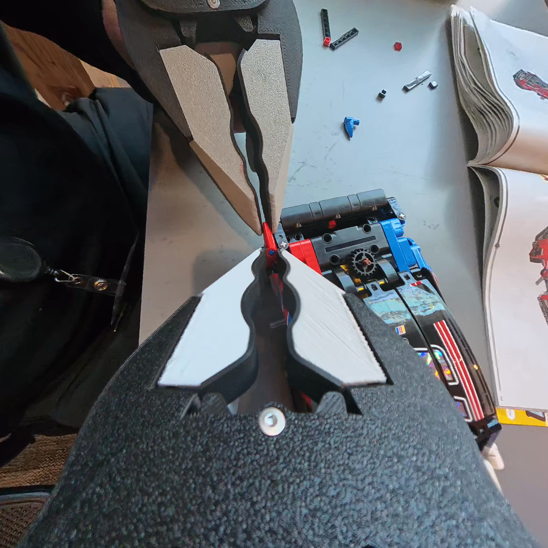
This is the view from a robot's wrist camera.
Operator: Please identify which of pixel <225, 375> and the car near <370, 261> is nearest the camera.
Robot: pixel <225, 375>
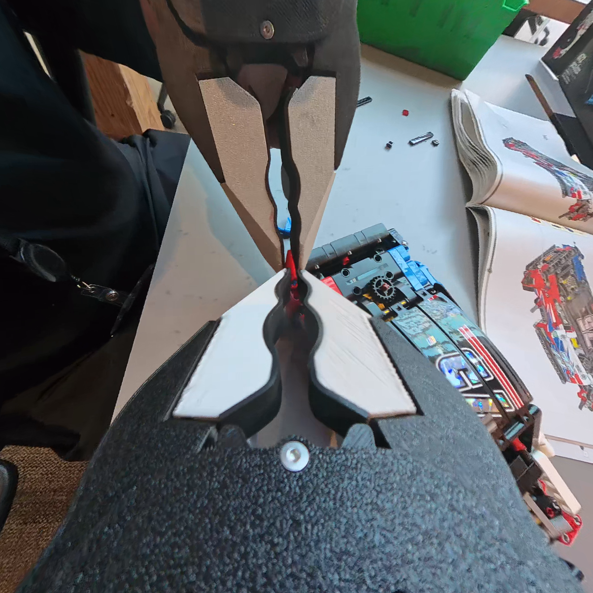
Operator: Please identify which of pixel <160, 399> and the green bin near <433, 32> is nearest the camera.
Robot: pixel <160, 399>
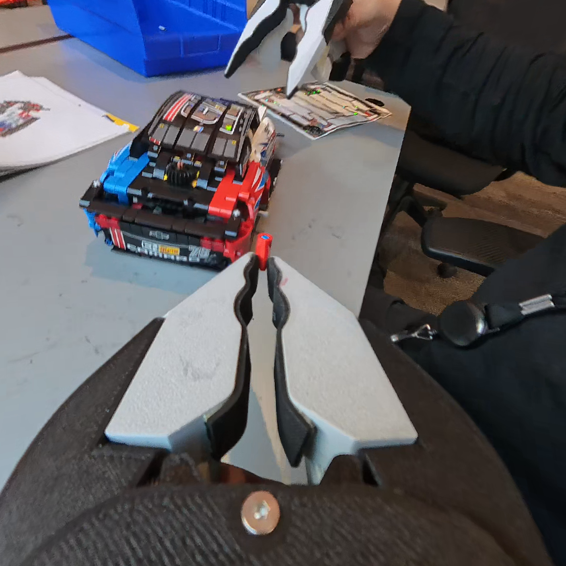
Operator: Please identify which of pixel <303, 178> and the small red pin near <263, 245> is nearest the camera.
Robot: the small red pin near <263, 245>
